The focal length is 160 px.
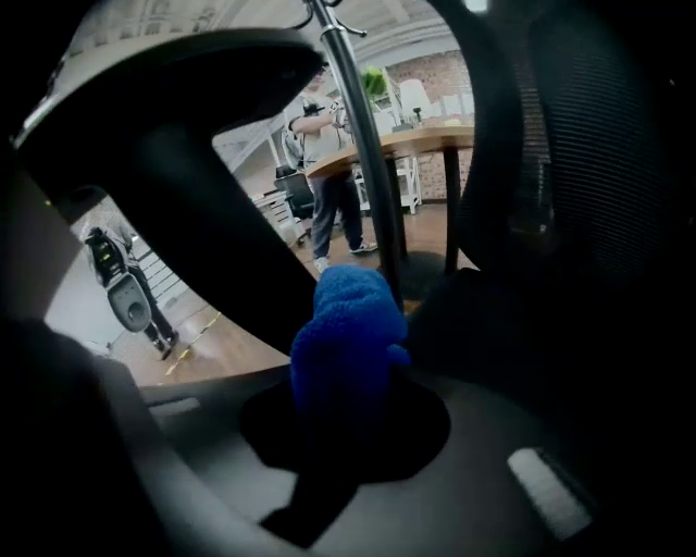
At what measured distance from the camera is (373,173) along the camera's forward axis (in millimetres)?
287

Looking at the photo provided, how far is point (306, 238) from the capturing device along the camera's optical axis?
2572 millimetres

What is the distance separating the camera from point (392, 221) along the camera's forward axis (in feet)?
1.125

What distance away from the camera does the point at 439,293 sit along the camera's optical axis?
0.542ft

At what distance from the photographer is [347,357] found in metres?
0.066

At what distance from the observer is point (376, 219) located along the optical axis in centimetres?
34.2

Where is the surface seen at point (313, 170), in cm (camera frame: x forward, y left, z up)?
(55.9, 13.5, 40.2)

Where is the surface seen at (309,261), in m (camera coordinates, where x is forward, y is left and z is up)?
(1.779, 0.437, 0.153)

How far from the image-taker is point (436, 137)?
0.311 m

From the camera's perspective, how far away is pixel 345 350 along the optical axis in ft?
0.217

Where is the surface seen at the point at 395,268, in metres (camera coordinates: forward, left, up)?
(0.399, -0.115, 0.018)

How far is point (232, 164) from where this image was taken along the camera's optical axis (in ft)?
11.108
